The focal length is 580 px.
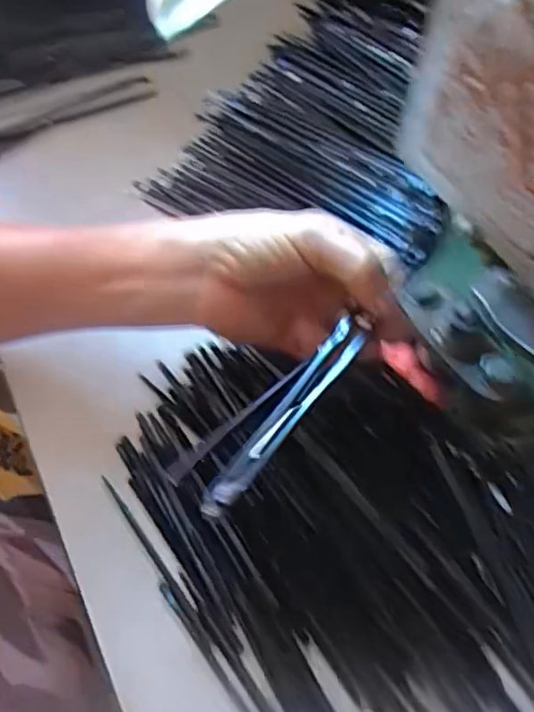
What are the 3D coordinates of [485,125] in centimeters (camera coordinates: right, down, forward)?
(6.6, -7.0, 17.4)

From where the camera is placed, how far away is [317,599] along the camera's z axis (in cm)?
28.8

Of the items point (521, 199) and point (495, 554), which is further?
point (495, 554)

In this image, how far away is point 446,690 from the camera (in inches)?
10.90

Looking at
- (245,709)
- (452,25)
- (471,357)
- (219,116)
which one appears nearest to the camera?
(452,25)

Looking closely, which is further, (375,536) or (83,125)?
(83,125)

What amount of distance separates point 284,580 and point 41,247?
0.662 ft

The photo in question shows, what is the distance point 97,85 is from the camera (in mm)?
478

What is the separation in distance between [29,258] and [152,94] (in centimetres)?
24.9

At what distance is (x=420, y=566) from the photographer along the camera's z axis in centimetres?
29.3

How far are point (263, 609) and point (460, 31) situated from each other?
25.4cm

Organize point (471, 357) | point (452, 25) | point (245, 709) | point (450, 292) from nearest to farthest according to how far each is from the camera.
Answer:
point (452, 25) → point (245, 709) → point (471, 357) → point (450, 292)

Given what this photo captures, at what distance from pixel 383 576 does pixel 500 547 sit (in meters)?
0.061

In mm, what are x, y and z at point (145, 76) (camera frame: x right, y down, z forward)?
(-105, -241, 475)

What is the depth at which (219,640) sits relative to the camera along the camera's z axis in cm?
28.8

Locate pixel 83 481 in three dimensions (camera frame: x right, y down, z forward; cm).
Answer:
(-9.9, 6.6, 31.9)

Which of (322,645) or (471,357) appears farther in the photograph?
(471,357)

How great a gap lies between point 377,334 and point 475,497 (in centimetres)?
10.7

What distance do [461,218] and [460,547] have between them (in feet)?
0.556

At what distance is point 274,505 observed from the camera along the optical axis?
29.4cm

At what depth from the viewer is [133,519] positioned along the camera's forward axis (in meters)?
0.310

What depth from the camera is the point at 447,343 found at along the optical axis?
1.028 feet

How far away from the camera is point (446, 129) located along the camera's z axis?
0.188 m
